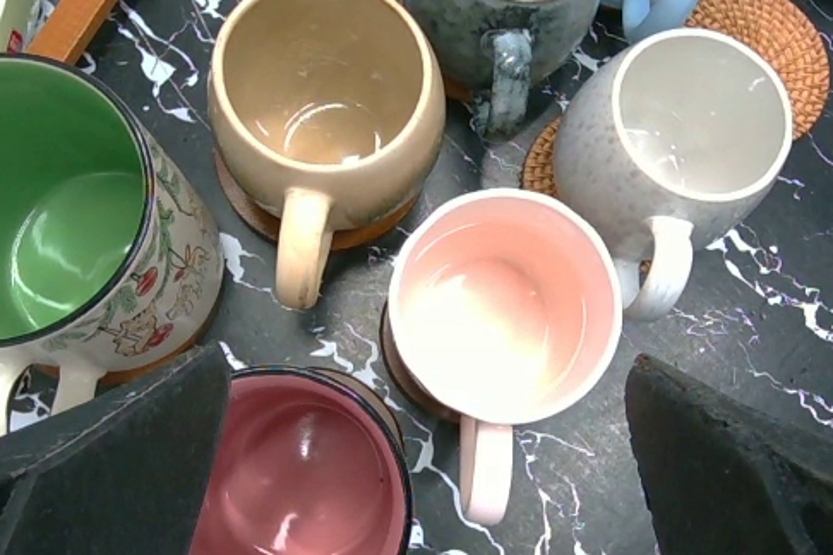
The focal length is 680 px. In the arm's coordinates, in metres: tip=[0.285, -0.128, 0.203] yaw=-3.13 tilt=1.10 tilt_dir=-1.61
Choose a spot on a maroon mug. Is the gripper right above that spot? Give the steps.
Maroon mug: pixel (300, 538)
Spot straight below the gripper: (389, 409)
Offset right in the picture ≈ -0.040 m
Offset up in the picture ≈ -0.060 m
Picture right, in the arm's axes = (cos(yaw), sin(yaw)) = (cos(-3.13), sin(-3.13)) = (-1.000, -0.012)
Picture up, in the arm's axes = (-sin(yaw), cos(yaw)) = (0.012, -1.000)
Move = offset right × picture right + offset up × picture up = -0.040 × (-1.000, -0.012) + (-0.060) × (0.012, -1.000) = (0.039, 0.060) m
Target = tip + move = (0.285, -0.128) + (0.039, 0.060) = (0.324, -0.068) m
Length of the move = √(0.039² + 0.060²) = 0.072 m
Lined up (within 0.02 m)? 0.072 ≥ 0.02, so no
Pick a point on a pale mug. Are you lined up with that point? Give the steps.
Pale mug: pixel (674, 136)
Spot straight below the gripper: (389, 409)
Offset right in the picture ≈ 0.136 m
Offset up in the picture ≈ 0.132 m
Picture right, in the arm's axes = (cos(yaw), sin(yaw)) = (cos(-3.13), sin(-3.13)) = (-1.000, -0.012)
Picture up, in the arm's axes = (-sin(yaw), cos(yaw)) = (0.012, -1.000)
Move = offset right × picture right + offset up × picture up = 0.136 × (-1.000, -0.012) + 0.132 × (0.012, -1.000) = (-0.134, -0.134) m
Target = tip + move = (0.285, -0.128) + (-0.134, -0.134) = (0.151, -0.262) m
Length of the move = √((-0.134)² + (-0.134)²) = 0.190 m
Lined up (within 0.02 m)? 0.190 ≥ 0.02, so no
